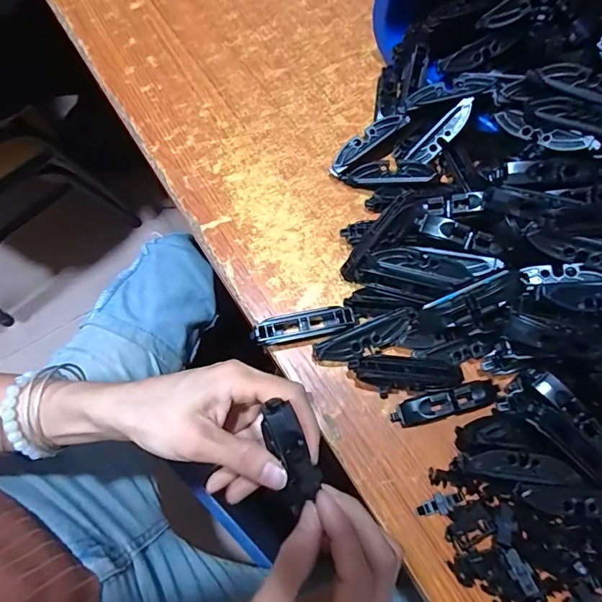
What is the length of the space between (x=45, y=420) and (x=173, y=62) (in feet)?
1.114

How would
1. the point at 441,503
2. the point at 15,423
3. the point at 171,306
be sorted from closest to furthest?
1. the point at 15,423
2. the point at 441,503
3. the point at 171,306

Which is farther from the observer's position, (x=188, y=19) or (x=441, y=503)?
(x=188, y=19)

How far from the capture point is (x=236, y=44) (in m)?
0.428

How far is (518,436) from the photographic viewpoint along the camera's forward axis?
0.965ft

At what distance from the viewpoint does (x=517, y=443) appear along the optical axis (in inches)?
11.50

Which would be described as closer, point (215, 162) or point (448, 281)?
point (448, 281)

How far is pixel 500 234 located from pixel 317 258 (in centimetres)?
14.3

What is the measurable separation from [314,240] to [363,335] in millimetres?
96

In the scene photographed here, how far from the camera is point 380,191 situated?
36.8 centimetres

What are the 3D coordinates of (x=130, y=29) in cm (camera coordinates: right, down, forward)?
(-16.9, -27.0, 42.7)

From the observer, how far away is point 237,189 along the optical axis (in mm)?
376

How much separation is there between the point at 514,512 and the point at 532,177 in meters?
0.237

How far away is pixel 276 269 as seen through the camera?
0.356 m

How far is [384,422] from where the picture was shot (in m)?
0.323

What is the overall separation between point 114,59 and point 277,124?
0.168m

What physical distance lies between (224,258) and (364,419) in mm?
170

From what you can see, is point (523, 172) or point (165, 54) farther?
point (165, 54)

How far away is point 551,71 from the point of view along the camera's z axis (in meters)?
0.318

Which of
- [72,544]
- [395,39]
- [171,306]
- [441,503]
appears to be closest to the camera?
[441,503]

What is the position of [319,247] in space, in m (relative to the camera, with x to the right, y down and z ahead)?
(0.016, -0.045, 0.365)

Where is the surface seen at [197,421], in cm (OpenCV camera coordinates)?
(-5.7, 6.7, 23.9)

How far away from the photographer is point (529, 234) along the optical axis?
0.998ft
